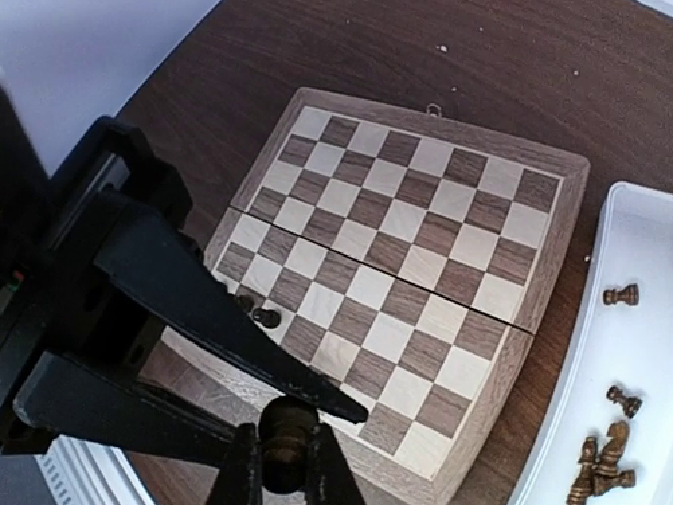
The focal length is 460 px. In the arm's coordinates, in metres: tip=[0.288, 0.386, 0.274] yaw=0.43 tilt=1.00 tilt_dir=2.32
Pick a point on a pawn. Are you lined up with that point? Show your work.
Pawn: at (613, 296)
Going straight down, the gripper lands at: (431, 430)
Gap right in the image ≈ 0.147 m
Gap up in the image ≈ 0.070 m
Image right, in the arm's axes = (cos(yaw), sin(yaw)) = (cos(0.43), sin(0.43)) = (0.909, 0.417)
Image up, in the arm's axes = (-sin(yaw), cos(yaw)) = (-0.417, 0.909)
Move = gap right × image right + gap up × image up = 0.147 × (0.909, 0.417) + 0.070 × (-0.417, 0.909) = (0.104, 0.125) m
New position = tip + move = (0.288, 0.386) + (0.104, 0.125) = (0.392, 0.511) m
Length of the move = √(0.104² + 0.125²) = 0.163 m
Lined up (within 0.02 m)? 0.163 ≥ 0.02, so no
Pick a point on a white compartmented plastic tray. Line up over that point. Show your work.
White compartmented plastic tray: at (640, 347)
Going straight down, the gripper lands at: (431, 430)
Gap right in the image ≈ 0.163 m
Gap up in the image ≈ 0.030 m
Image right, in the arm's axes = (cos(yaw), sin(yaw)) = (cos(0.43), sin(0.43)) = (0.909, 0.417)
Image up, in the arm's axes = (-sin(yaw), cos(yaw)) = (-0.417, 0.909)
Move = gap right × image right + gap up × image up = 0.163 × (0.909, 0.417) + 0.030 × (-0.417, 0.909) = (0.136, 0.095) m
New position = tip + move = (0.288, 0.386) + (0.136, 0.095) = (0.424, 0.481) m
Length of the move = √(0.136² + 0.095²) = 0.166 m
Already lined up (within 0.02 m)? 0.166 ≥ 0.02, so no
